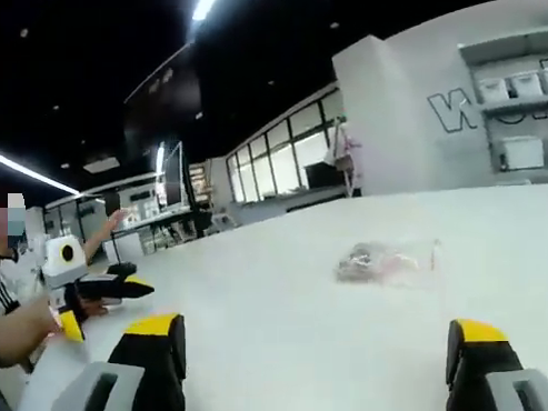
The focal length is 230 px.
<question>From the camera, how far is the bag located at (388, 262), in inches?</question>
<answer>10.4 in.</answer>
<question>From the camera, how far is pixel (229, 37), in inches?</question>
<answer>82.8 in.</answer>
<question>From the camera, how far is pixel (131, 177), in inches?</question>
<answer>208.3 in.</answer>
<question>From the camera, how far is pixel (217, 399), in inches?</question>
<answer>4.3 in.</answer>
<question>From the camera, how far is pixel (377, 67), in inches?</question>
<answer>86.4 in.</answer>
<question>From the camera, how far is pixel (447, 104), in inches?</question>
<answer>71.7 in.</answer>
